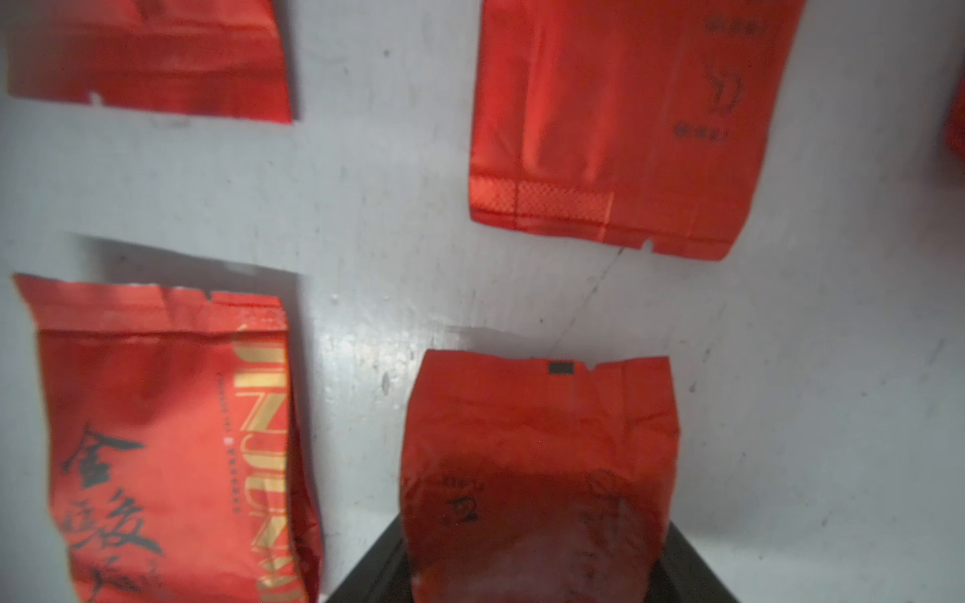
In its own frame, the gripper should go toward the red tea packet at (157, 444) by 8.5cm left and 2.7cm up.
